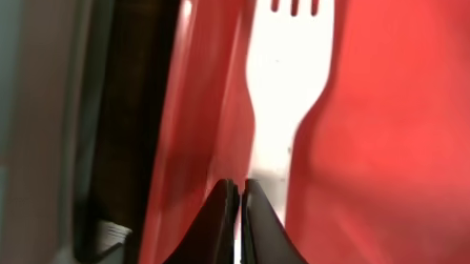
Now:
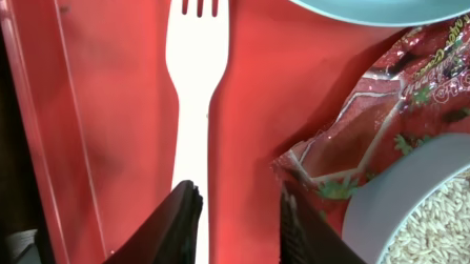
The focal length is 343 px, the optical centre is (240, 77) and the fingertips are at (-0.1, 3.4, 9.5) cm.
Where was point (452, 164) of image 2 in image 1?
out of view
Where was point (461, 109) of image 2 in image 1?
out of view
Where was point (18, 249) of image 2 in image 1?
[106, 241]
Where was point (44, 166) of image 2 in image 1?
[162, 170]
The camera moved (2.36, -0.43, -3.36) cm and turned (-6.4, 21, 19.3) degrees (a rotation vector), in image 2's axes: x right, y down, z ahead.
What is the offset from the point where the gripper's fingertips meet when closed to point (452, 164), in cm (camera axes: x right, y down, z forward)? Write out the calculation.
Same point in image 1: out of view, so can't triangulate
Depth ≈ 12.7 cm
Right of the camera ≈ 8.0 cm
Down from the camera ≈ 3.3 cm
Offset = (right, down, depth) − fingertips = (8.0, 3.3, 12.7) − (-0.1, 3.4, 9.5) = (8.1, -0.1, 3.2) cm
Between the fingers? no
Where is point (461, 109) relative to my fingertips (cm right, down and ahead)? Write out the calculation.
Same point in image 1: out of view, so can't triangulate
Depth ≈ 15.9 cm
Right of the camera ≈ 10.4 cm
Down from the camera ≈ 1.5 cm
Offset = (right, down, depth) − fingertips = (10.4, 1.5, 15.9) − (-0.1, 3.4, 9.5) = (10.5, -1.9, 6.4) cm
Between the fingers? no
